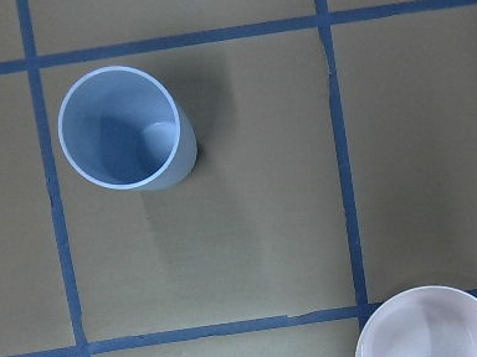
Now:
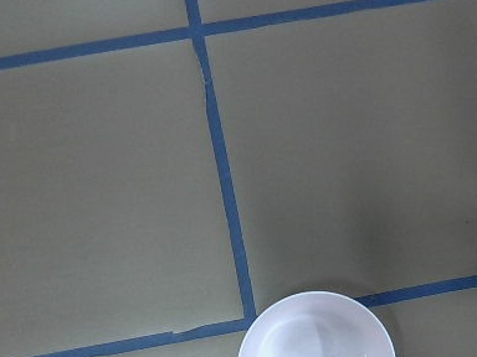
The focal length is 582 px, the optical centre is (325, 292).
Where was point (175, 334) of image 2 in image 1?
[290, 317]
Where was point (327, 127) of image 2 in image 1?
[448, 119]
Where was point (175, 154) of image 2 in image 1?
[297, 143]
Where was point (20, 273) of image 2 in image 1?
[145, 253]
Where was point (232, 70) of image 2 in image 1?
[358, 59]
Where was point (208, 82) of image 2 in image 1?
[332, 71]
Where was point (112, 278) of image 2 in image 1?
[232, 261]
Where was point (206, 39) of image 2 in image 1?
[332, 27]
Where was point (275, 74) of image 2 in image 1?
[399, 65]
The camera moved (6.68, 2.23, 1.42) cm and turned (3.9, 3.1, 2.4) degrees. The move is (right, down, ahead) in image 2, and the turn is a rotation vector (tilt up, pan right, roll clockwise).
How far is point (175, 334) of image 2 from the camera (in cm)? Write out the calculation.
Same point in image 1: (290, 317)
Lens distortion: small
With the camera's turn undone = (290, 317) rotated by (-3.9, -3.1, -2.4) degrees = (260, 359)
Shift in x = 260 - 175 = 85 px
Pixels from centre = 260 - 325 = -65 px
Depth = (focal length · move right - pixels from centre · move ahead) / shift = (582 · 6.68 - (-65) · 1.42) / 85 = (3887.76 - (-92.3)) / 85 = 3980.06 / 85 = 46.8 cm
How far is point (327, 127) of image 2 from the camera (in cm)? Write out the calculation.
Same point in image 1: (448, 119)
Lens distortion: small
With the camera's turn undone = (448, 119) rotated by (-3.9, -3.1, -2.4) degrees = (407, 159)
Shift in x = 407 - 327 = 80 px
Pixels from centre = 407 - 325 = 82 px
Depth = (focal length · move right - pixels from centre · move ahead) / shift = (582 · 6.68 - 82 · 1.42) / 80 = (3887.76 - 116.44) / 80 = 3771.32 / 80 = 47.1 cm
